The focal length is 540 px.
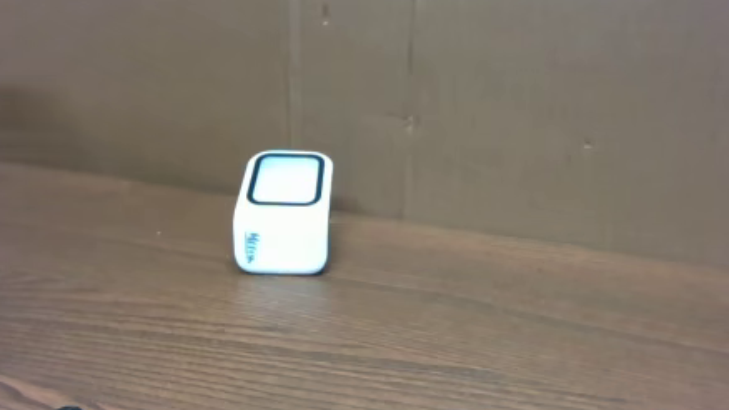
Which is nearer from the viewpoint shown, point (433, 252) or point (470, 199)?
point (433, 252)

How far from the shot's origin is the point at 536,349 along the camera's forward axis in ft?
1.381

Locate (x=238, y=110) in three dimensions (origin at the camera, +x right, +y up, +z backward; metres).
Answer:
(-0.156, 0.117, -0.688)

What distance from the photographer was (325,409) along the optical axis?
35.4 cm

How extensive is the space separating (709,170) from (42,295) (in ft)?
2.119

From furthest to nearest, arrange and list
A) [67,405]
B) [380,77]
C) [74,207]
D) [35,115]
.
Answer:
[35,115]
[74,207]
[380,77]
[67,405]

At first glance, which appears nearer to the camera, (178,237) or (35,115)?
(178,237)

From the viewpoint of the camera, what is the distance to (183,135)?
2.397 ft

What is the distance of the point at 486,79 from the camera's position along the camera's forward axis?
0.576m

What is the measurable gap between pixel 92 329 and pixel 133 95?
0.399 m

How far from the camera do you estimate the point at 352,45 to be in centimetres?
61.0

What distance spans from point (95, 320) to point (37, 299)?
0.235 feet

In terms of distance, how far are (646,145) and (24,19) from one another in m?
0.805

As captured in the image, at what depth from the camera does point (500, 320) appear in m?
0.456

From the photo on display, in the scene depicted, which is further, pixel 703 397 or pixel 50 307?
pixel 50 307

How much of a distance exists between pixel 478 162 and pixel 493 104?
66 millimetres

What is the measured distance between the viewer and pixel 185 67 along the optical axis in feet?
2.274

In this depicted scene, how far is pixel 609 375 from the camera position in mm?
391

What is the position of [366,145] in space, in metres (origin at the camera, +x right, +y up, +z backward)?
(0.004, 0.069, -0.645)

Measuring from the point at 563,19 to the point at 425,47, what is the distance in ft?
0.461

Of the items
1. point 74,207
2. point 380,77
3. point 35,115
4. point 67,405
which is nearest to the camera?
point 67,405

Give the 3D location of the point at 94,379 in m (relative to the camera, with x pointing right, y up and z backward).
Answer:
(-0.191, -0.123, -0.378)

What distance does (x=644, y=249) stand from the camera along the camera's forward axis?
58.1 cm
